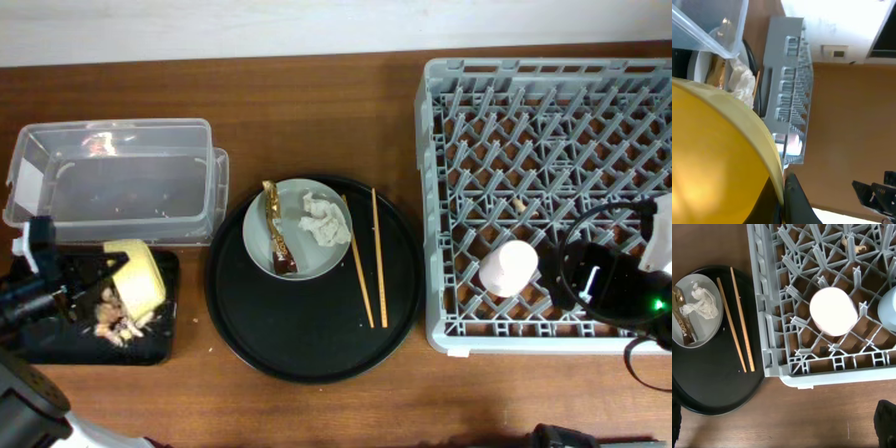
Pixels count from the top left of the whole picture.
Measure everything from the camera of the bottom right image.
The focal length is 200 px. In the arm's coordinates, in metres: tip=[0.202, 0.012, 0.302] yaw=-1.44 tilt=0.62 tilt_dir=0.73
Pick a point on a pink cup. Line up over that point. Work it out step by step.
Pink cup: pixel (834, 311)
Spot straight below the gripper: (838, 366)
Offset right in the picture ≈ 0.006 m
Offset up in the picture ≈ 0.084 m
Picture right, in the arm's axes = (cos(yaw), sin(yaw)) = (cos(-1.44), sin(-1.44)) = (0.130, -0.991)
Picture up, in the arm's axes = (-sin(yaw), cos(yaw)) = (0.991, 0.130)
Move = offset right × picture right + offset up × picture up = 0.006 × (0.130, -0.991) + 0.084 × (0.991, 0.130) = (0.084, 0.005) m
Goal = tip + move = (0.202, 0.012) + (0.084, 0.005) = (0.286, 0.017) m
Distance to move = √(0.084² + 0.005²) = 0.084 m
Lined up before moving (within 0.02 m)? 0.084 ≥ 0.02, so no
